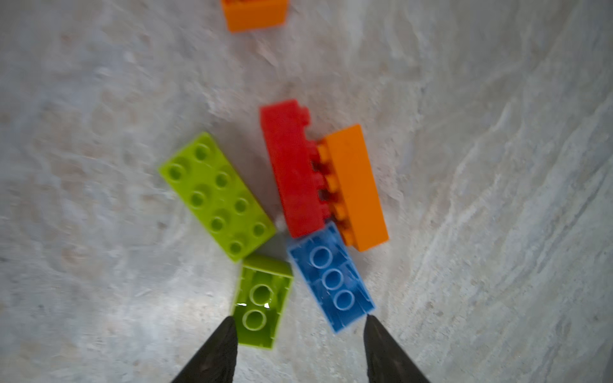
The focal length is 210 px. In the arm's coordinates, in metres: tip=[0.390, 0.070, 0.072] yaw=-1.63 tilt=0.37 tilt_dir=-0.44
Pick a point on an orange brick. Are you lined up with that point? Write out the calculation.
Orange brick: at (343, 154)
Where the gripper would land: (290, 285)
Offset right in the image ≈ 0.027 m
Offset up in the image ≈ 0.072 m
Image right, in the arm's axes = (cos(yaw), sin(yaw)) = (cos(-1.63), sin(-1.63)) = (-0.059, -0.998)
Image up, in the arm's axes = (-sin(yaw), cos(yaw)) = (0.998, -0.059)
Move = offset right * image right + offset up * image up = 0.027 * (-0.059, -0.998) + 0.072 * (0.998, -0.059) = (0.070, -0.031) m
Goal = tip + move = (0.390, 0.070) + (0.070, -0.031) = (0.460, 0.039) m
Distance to move = sqrt(0.070^2 + (-0.031)^2) = 0.077 m
Lined up (within 0.02 m)? 0.077 >= 0.02, so no
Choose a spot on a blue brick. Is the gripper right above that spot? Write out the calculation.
Blue brick: at (318, 253)
Where the gripper would land: (290, 285)
Offset right in the image ≈ 0.017 m
Offset up in the image ≈ 0.017 m
Image right, in the arm's axes = (cos(yaw), sin(yaw)) = (cos(-1.63), sin(-1.63)) = (-0.059, -0.998)
Image up, in the arm's axes = (-sin(yaw), cos(yaw)) = (0.998, -0.059)
Move = offset right * image right + offset up * image up = 0.017 * (-0.059, -0.998) + 0.017 * (0.998, -0.059) = (0.016, -0.018) m
Goal = tip + move = (0.390, 0.070) + (0.016, -0.018) = (0.406, 0.052) m
Distance to move = sqrt(0.016^2 + (-0.018)^2) = 0.024 m
Lined up (within 0.02 m)? 0.024 >= 0.02, so no
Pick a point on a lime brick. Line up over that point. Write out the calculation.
Lime brick: at (199, 172)
Where the gripper would land: (290, 285)
Offset right in the image ≈ -0.050 m
Offset up in the image ≈ 0.062 m
Image right, in the arm's axes = (cos(yaw), sin(yaw)) = (cos(-1.63), sin(-1.63)) = (-0.059, -0.998)
Image up, in the arm's axes = (-sin(yaw), cos(yaw)) = (0.998, -0.059)
Move = offset right * image right + offset up * image up = -0.050 * (-0.059, -0.998) + 0.062 * (0.998, -0.059) = (0.065, 0.046) m
Goal = tip + move = (0.390, 0.070) + (0.065, 0.046) = (0.455, 0.116) m
Distance to move = sqrt(0.065^2 + 0.046^2) = 0.080 m
Lined up before moving (within 0.02 m)? 0.080 >= 0.02, so no
